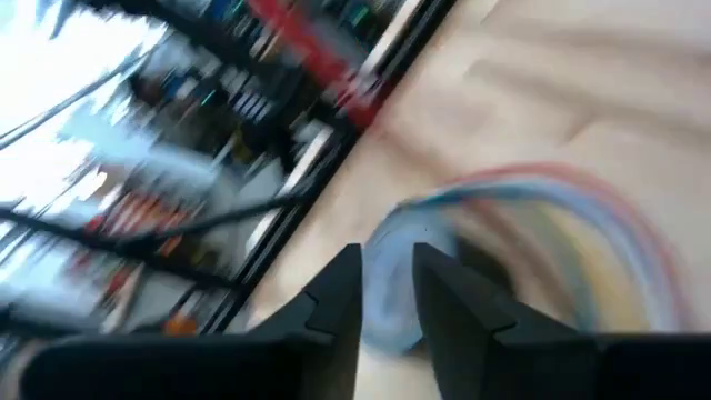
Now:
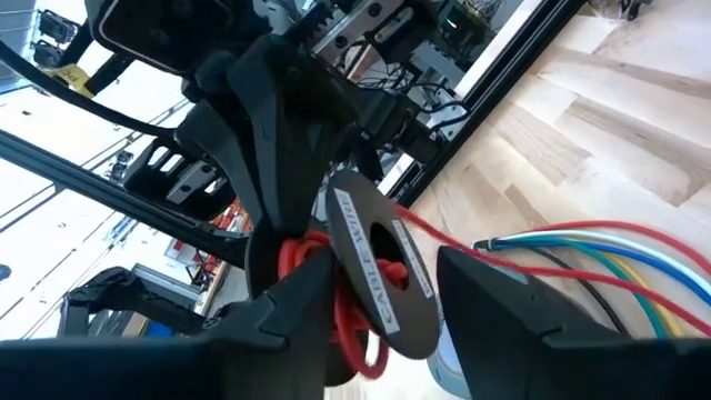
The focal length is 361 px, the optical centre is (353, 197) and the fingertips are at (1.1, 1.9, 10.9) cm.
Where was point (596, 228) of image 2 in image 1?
[508, 171]
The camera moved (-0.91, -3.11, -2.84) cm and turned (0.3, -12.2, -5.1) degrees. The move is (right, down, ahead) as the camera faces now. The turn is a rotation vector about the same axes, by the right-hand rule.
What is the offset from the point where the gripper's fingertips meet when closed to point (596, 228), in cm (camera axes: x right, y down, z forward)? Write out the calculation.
In image 1: (508, 171)
Lens distortion: small
Corrected for the turn = (508, 171) rotated by (-0.3, 12.2, 5.1) degrees = (612, 189)
Parallax in y = 189 − 228 = -39 px
Pixels from centre = 189 − 197 = -8 px
Depth = (focal length × move down − pixels from centre × move ahead) ÷ parallax = (361 × (-3.11) − (-8) × (-2.84)) ÷ (-39) = (-1122.71 − 22.72) ÷ (-39) = -1145.43 ÷ (-39) = 29.4 cm
Right of the camera ≈ 20.0 cm
Down from the camera ≈ 2.6 cm
Offset = (right, down, depth) − fingertips = (20.0, 2.6, 29.4) − (1.1, 1.9, 10.9) = (18.9, 0.7, 18.5) cm
Between the fingers? no
